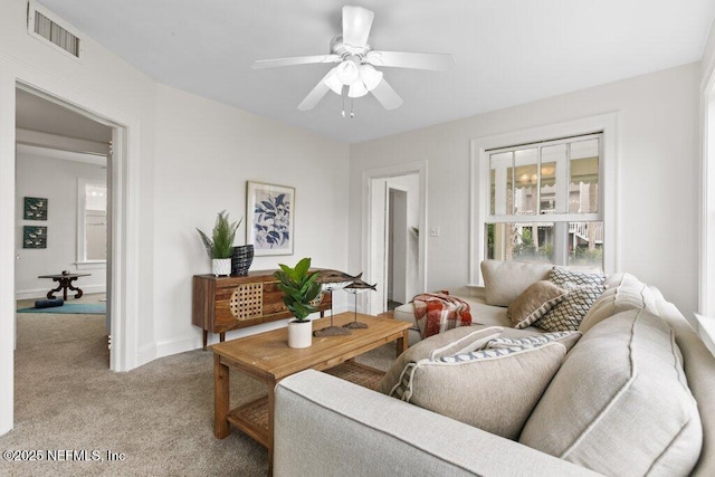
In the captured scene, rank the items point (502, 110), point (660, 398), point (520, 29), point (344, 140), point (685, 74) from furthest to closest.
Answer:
point (344, 140), point (502, 110), point (685, 74), point (520, 29), point (660, 398)

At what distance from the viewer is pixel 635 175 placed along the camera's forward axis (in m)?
2.80

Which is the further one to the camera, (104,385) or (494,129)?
(494,129)

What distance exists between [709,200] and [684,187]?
12.9 inches

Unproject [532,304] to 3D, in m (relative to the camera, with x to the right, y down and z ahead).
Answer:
(1.23, 0.46, 2.43)

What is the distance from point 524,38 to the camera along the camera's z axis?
7.54 feet

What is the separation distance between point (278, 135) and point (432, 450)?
3917 mm

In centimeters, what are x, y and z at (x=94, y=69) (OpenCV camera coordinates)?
(-182, -117, 239)

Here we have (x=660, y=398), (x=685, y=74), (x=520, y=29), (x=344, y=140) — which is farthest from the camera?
(x=344, y=140)

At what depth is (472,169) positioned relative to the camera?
12.1 feet

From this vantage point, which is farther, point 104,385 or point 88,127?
point 88,127

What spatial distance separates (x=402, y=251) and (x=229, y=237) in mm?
3170

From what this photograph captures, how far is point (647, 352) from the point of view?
734 millimetres

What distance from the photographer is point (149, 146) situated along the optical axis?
2.93 metres

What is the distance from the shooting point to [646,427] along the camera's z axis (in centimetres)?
59

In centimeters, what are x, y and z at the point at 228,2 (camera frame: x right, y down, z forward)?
(-74, -135, 198)

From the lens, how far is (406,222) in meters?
5.66

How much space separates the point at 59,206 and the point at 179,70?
5.22 m

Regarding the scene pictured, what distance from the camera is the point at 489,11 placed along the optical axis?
2.04m

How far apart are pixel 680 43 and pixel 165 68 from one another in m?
3.75

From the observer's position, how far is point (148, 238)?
2.92m

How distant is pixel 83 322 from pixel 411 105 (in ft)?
15.3
